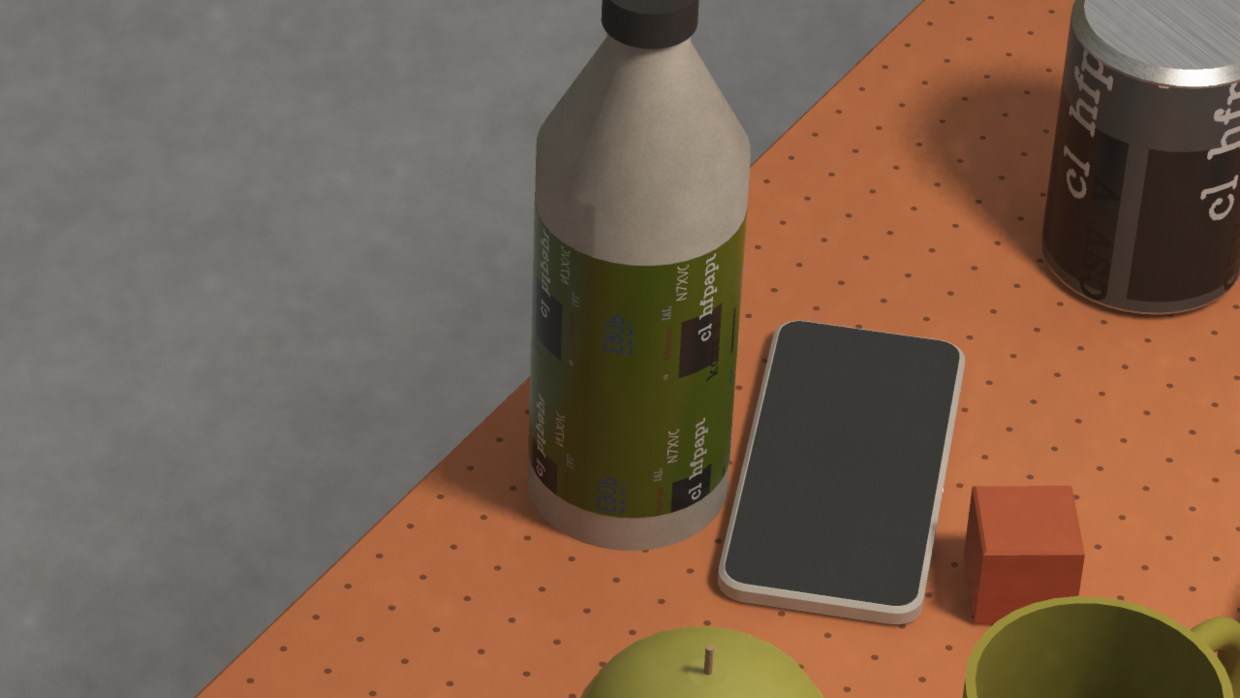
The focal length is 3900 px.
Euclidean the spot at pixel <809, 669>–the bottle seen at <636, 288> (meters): 0.14
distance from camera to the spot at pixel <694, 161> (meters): 1.22
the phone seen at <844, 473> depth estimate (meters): 1.33
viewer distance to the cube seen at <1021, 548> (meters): 1.27
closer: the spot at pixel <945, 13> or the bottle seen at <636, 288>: bottle seen at <636, 288>
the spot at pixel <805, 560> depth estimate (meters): 1.29
